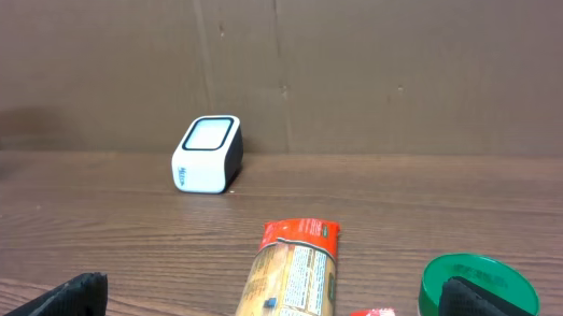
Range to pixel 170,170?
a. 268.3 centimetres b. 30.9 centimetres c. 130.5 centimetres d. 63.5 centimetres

d

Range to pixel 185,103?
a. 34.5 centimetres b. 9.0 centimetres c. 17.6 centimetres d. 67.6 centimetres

d

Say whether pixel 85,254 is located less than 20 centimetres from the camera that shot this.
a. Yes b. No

b

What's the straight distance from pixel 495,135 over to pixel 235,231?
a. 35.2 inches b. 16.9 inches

b

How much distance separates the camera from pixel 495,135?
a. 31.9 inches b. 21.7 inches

b

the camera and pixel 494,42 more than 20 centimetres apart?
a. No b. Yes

b

